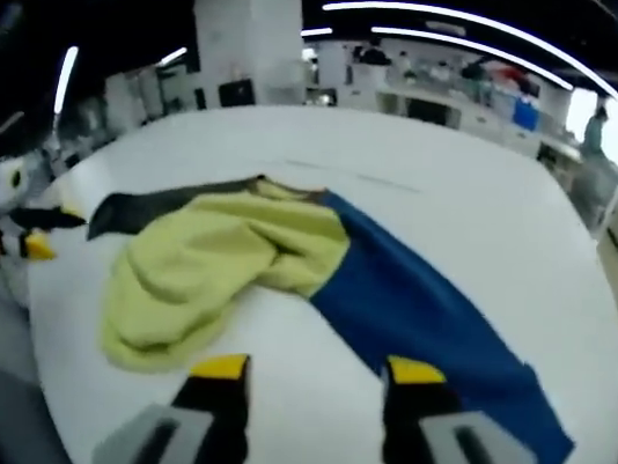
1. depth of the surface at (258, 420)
It's about 5.2 in away.
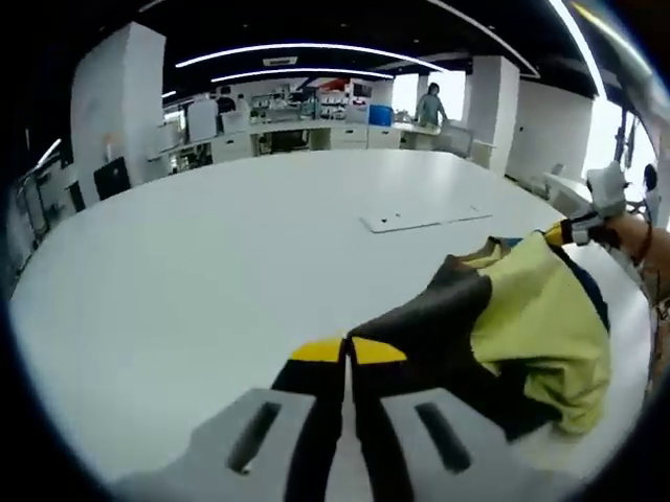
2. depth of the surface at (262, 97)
It's about 181.5 in away.
